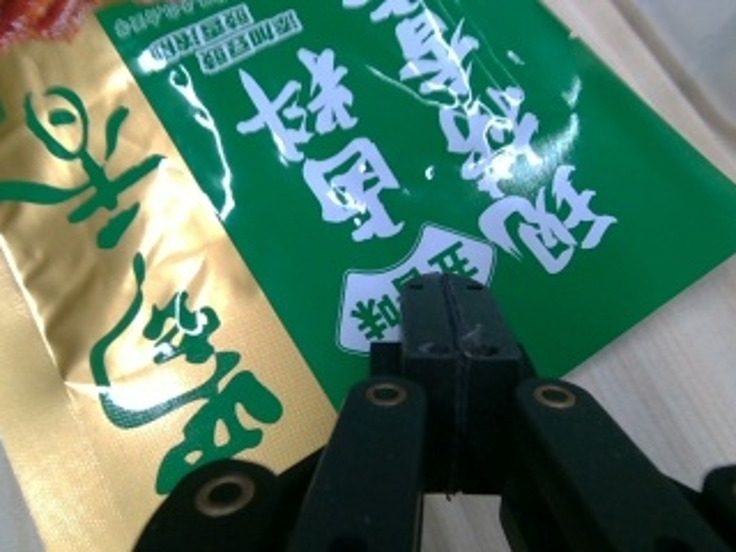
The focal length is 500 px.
Please tell me the depth of pixel 564,141 as seen from the camera. (Unit: millimetres)
=> Roughly 120mm.
Could you check if pixel 293,263 is closer to the camera than 200mm? Answer yes or no.
=> yes
Tell me if pixel 668,132 is beyond 200mm from the camera. Answer yes or no.
=> no
depth of pixel 143,198
(Unit: millimetres)
=> 116mm or so.
Pixel 261,180 — depth (millimetres)?
=> Its depth is about 116mm.
